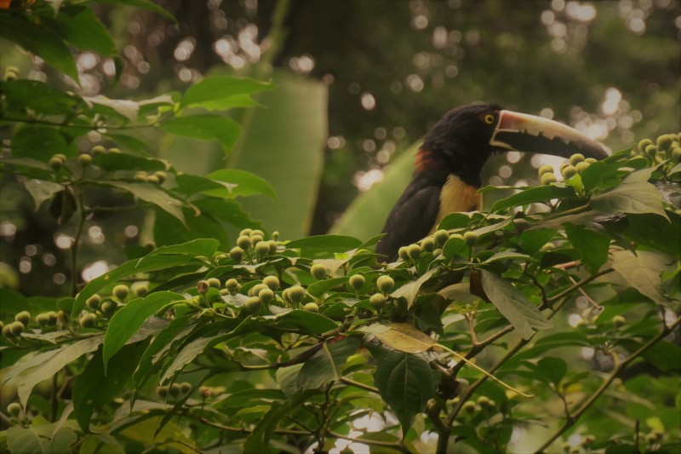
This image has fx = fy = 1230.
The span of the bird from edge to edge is 10cm.
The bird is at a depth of 129cm.
